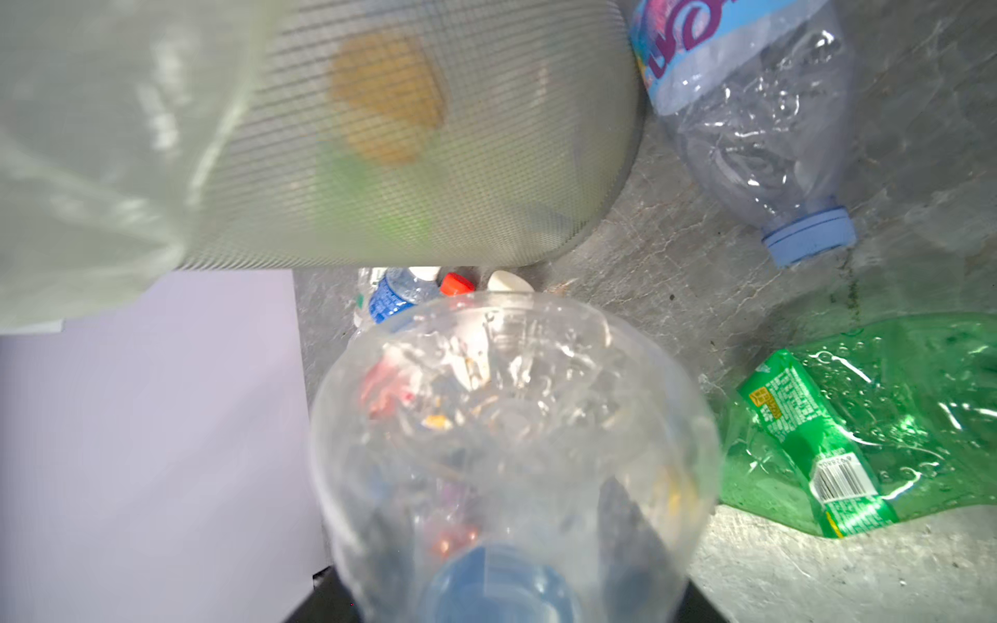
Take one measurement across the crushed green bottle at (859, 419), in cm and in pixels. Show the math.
True span ~ 8.7 cm
Opposite edges: (859, 329), (859, 532)
Apparent span = 532 - 329 = 203 px
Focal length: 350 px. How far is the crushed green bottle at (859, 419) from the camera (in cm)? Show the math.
Distance = focal length * true span / apparent span = 350 * 8.7 / 203 = 15.0 cm
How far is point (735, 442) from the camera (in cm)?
18.5
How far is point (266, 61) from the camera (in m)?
0.077
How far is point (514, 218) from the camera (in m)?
0.207
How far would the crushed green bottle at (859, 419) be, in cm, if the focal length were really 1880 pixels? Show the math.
Distance = focal length * true span / apparent span = 1880 * 8.7 / 203 = 80.6 cm
